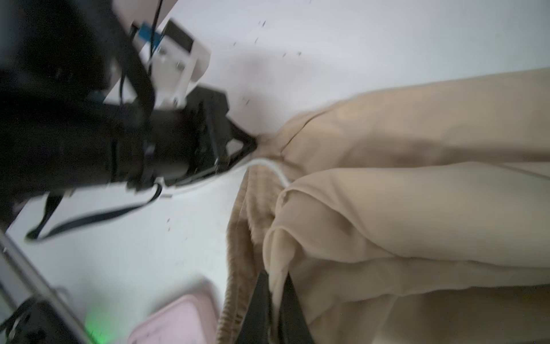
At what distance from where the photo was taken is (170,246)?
248mm

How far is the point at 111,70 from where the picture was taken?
0.341 feet

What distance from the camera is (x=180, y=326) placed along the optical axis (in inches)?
7.46

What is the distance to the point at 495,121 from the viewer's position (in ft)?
0.68

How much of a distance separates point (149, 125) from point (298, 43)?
268 millimetres

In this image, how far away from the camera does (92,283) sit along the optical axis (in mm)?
256

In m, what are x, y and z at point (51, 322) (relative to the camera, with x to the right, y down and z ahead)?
(-0.280, 0.180, 0.242)

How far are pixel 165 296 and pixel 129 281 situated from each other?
5.8cm

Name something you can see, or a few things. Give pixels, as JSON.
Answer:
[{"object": "thin white drawstring", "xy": [273, 168]}]

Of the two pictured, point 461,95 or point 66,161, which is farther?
point 461,95

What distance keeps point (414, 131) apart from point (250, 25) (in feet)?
1.03

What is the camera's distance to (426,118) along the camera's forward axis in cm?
22.5

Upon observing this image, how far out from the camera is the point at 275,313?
0.07m

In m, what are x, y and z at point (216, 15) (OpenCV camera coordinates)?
(-0.113, -0.283, 0.379)

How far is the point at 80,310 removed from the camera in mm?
247

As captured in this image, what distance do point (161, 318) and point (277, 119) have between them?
251 mm

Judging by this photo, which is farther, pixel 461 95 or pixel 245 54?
pixel 245 54
